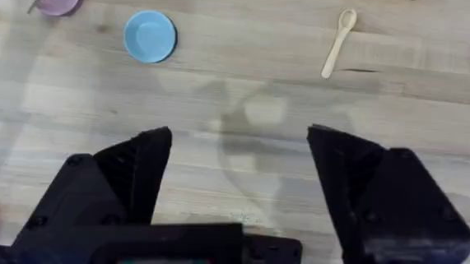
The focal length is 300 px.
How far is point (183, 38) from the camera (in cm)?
46.6
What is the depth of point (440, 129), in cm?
46.6
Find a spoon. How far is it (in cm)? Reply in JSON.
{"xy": [338, 42], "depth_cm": 45.8}
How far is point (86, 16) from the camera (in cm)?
46.7
